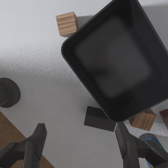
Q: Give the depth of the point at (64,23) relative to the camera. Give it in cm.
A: 24.3 centimeters
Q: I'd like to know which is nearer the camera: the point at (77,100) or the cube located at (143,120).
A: the cube located at (143,120)
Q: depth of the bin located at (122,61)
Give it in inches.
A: 11.2 inches
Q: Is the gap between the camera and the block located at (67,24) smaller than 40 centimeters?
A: yes
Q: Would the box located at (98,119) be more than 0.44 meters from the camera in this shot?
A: no
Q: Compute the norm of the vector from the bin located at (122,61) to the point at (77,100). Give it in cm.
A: 15.7 centimeters
